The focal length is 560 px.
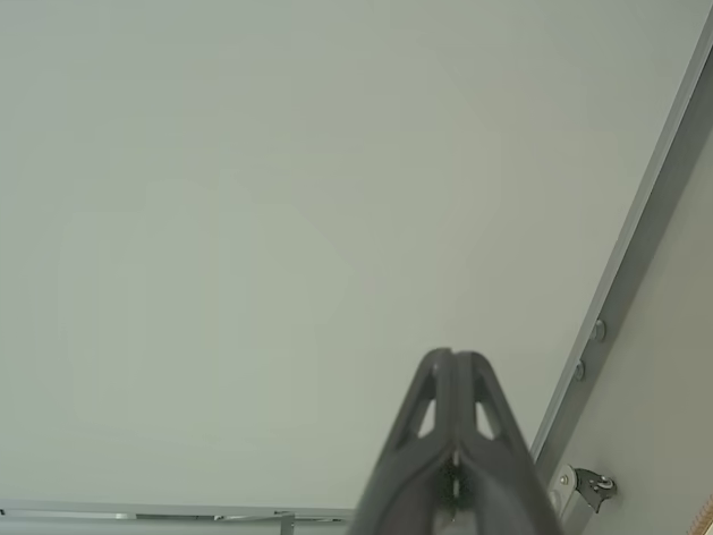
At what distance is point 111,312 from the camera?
75.4 centimetres

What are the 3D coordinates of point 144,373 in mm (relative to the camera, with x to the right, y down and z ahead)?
(-290, 148, 802)

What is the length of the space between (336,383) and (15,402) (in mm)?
439

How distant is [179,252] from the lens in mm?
722

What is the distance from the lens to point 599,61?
24.76 inches

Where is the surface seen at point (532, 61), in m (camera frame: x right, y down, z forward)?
(0.198, -0.232, 0.629)

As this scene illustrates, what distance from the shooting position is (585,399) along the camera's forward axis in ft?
2.937

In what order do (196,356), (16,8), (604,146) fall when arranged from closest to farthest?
(16,8) < (604,146) < (196,356)

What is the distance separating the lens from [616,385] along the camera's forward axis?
811mm

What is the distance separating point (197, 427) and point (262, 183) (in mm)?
399

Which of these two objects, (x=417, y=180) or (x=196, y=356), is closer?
(x=417, y=180)

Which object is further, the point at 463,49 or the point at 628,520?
the point at 628,520

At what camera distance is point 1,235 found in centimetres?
70.0

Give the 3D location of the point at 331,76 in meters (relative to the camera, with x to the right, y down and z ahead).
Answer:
(-0.025, -0.207, 0.637)

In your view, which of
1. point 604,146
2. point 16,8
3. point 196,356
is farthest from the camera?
point 196,356

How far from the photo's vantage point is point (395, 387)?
0.835m

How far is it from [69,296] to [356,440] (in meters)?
0.449

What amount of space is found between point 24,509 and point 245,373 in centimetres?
44.5

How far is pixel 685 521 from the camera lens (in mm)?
614

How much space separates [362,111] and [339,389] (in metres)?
0.403

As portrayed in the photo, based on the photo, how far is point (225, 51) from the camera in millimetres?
625

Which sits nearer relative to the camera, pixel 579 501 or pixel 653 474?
pixel 653 474

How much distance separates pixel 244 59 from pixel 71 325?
0.406 m
